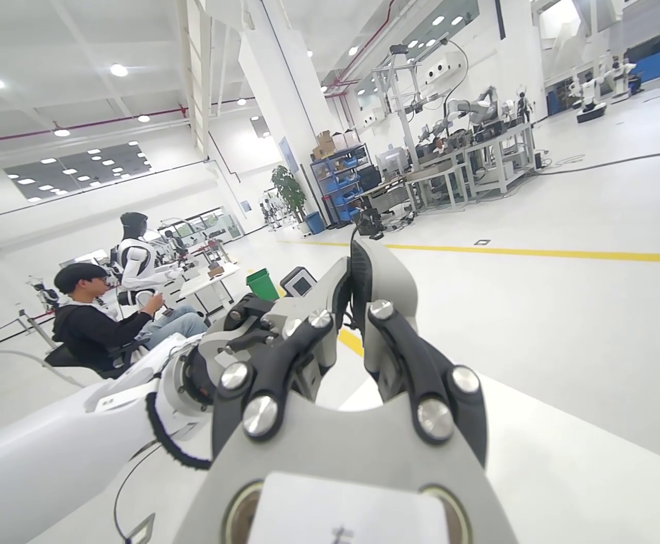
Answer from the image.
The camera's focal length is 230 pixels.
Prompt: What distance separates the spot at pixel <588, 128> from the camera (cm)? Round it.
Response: 441 centimeters.

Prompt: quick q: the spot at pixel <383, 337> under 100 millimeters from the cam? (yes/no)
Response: Yes.

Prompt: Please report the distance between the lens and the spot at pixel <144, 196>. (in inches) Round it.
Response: 252 inches, roughly.

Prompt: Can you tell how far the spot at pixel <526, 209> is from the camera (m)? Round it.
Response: Depth: 2.63 meters.

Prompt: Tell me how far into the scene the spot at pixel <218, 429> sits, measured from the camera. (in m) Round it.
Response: 0.06 meters or so.

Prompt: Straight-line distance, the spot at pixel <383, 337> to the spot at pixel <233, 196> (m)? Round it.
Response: About 8.26 meters, straight-line.

